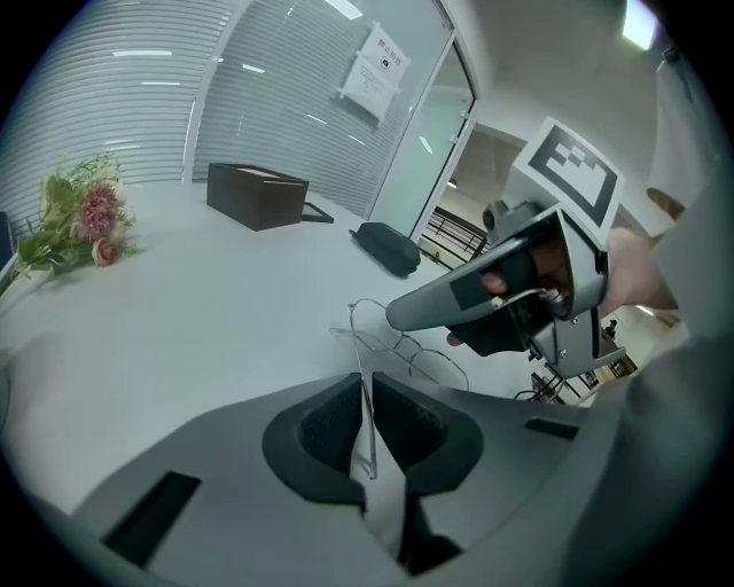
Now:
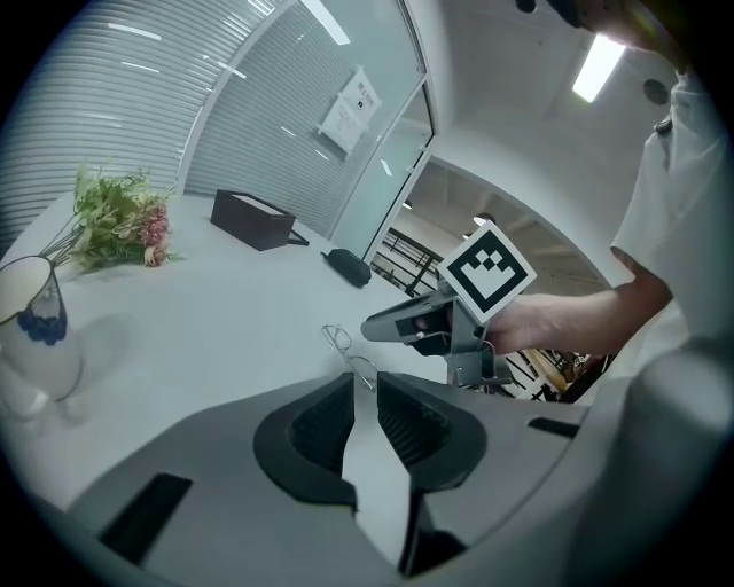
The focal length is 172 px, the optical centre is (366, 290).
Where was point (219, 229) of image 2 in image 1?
[216, 212]
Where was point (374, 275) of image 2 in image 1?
[423, 259]
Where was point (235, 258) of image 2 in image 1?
[215, 243]
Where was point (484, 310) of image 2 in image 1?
moved
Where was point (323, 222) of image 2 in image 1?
[360, 203]
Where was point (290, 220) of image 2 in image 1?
[299, 187]
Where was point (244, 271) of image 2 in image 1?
[219, 259]
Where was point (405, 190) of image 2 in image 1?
[450, 164]
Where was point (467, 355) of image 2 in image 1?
moved
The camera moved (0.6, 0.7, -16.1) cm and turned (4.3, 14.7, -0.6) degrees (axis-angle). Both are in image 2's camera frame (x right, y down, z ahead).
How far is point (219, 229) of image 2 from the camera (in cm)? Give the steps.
Same point in image 1: (216, 212)
Lens distortion: too large to triangulate
Depth by eye ≈ 36.3 cm
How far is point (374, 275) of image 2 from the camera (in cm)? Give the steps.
Same point in image 1: (423, 259)
Lens distortion: small
Corrected for the turn = (423, 259) rotated by (-4.3, -14.7, 0.6) degrees = (377, 274)
Shift in x = 377 - 374 = 3 px, too small to triangulate
Depth by eye ≈ 68.4 cm
